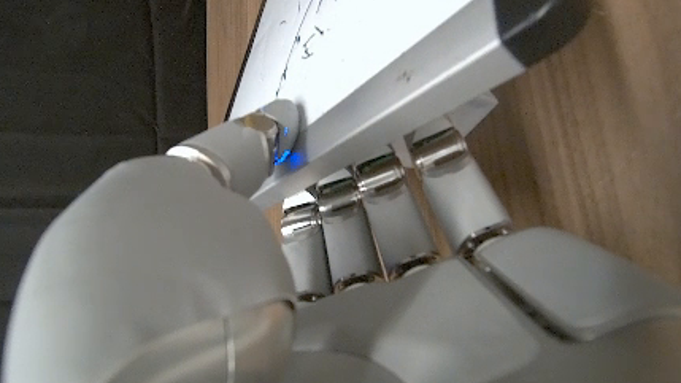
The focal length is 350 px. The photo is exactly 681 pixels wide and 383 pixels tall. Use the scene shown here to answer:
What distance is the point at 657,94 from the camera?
157mm

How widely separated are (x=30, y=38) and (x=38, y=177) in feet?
0.596

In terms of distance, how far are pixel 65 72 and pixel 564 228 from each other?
59.7 cm

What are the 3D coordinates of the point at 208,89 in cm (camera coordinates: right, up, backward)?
(-22.6, 15.8, -57.7)

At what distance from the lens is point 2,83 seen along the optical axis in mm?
413

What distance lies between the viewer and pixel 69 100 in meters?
0.458

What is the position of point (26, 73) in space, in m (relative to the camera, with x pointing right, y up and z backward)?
(-0.425, 0.146, -0.432)

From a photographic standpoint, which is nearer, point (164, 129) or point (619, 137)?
point (619, 137)

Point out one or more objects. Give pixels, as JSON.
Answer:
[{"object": "whiteboard", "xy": [389, 8]}]

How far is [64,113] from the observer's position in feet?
1.481

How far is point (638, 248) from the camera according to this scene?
159 millimetres

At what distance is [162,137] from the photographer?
531 millimetres

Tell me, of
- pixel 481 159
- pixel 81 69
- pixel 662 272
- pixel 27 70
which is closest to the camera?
pixel 662 272

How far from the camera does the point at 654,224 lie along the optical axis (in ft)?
0.512

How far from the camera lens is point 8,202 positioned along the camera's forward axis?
0.394m

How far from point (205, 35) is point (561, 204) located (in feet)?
2.016

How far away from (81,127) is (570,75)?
1.810ft

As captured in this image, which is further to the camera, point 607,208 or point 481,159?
point 481,159
